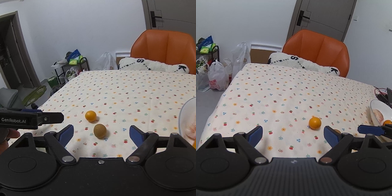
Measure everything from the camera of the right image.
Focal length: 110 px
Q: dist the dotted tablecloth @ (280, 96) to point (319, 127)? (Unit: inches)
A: 4.8 in
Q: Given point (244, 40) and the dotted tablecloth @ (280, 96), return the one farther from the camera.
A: point (244, 40)
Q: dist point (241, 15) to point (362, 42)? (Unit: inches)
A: 64.8 in
